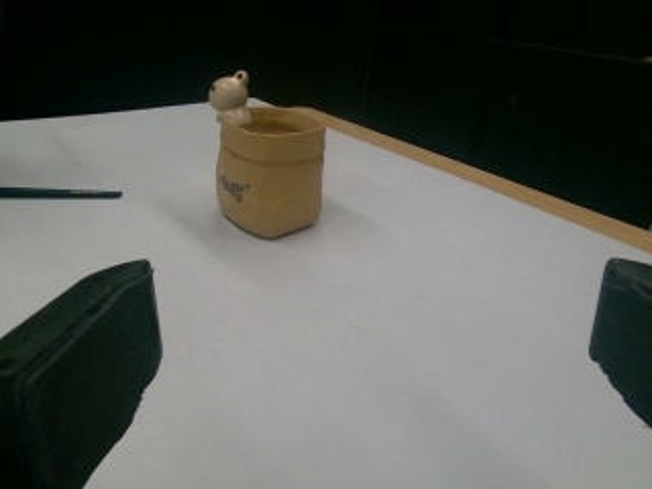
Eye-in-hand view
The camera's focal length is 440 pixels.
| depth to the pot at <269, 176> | 11.7 in |
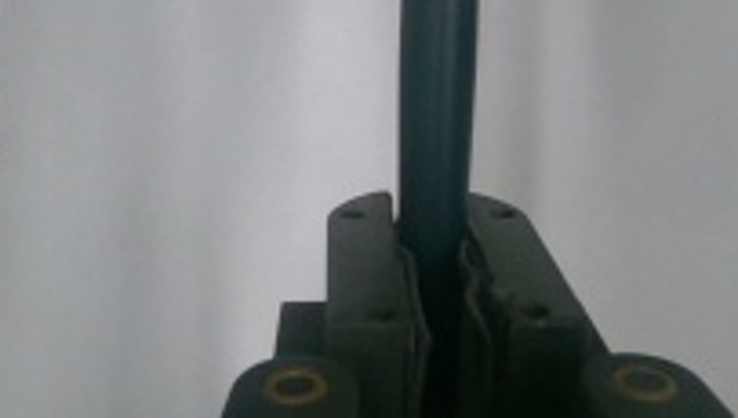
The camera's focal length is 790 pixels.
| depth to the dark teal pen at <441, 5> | 3.4 in |
